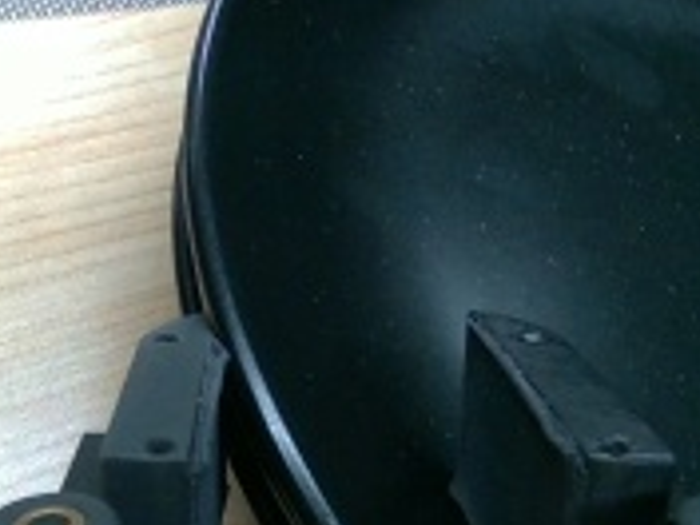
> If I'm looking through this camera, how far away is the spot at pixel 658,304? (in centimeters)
17.9 centimeters
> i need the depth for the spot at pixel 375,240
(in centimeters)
15.1 centimeters
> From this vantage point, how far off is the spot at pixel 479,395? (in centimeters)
9.9 centimeters
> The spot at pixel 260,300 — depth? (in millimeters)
112 millimeters
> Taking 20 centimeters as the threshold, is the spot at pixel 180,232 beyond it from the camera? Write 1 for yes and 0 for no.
0
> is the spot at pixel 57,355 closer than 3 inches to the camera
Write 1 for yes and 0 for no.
0
